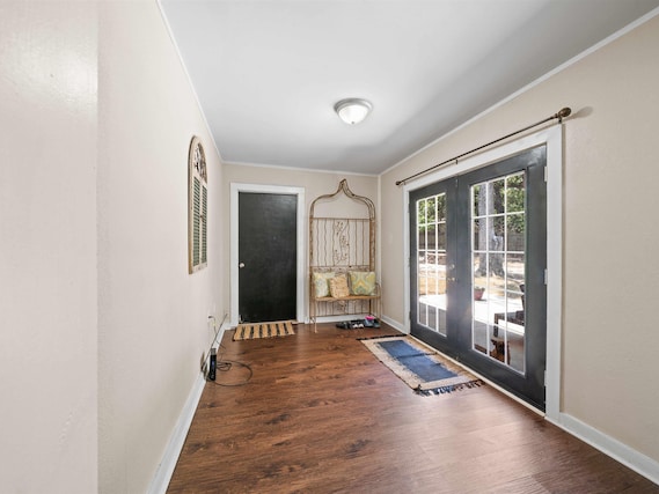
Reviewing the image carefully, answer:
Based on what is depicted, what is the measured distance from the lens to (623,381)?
1.51 m

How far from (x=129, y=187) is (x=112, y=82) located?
1.13 feet

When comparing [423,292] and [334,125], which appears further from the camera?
[423,292]

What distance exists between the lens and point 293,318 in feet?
13.7

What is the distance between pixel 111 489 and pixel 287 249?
3311mm

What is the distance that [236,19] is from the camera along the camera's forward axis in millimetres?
1440

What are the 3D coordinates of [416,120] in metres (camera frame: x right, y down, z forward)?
(0.80, -1.17, 2.56)

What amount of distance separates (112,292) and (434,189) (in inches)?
116

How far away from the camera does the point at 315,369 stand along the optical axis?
2576 millimetres

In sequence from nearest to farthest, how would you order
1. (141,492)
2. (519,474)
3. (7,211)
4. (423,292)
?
(7,211) → (141,492) → (519,474) → (423,292)

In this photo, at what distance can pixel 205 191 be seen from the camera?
255 cm

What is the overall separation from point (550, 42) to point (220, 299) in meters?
3.86

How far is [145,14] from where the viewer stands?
119cm

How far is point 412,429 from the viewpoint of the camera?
69.6 inches

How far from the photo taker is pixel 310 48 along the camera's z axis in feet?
5.37

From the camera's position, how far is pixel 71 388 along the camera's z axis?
1.61 feet

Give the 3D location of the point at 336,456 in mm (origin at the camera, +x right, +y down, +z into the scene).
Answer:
(36, 1168, 1539)

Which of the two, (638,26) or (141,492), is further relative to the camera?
(638,26)

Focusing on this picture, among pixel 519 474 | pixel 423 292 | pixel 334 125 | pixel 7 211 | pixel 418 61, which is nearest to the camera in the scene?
pixel 7 211

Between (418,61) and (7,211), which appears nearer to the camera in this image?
(7,211)

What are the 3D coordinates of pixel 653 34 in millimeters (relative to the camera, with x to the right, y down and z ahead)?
(1628, -1072, 1400)

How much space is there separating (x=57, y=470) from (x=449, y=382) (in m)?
2.52

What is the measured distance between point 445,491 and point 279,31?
2.53m
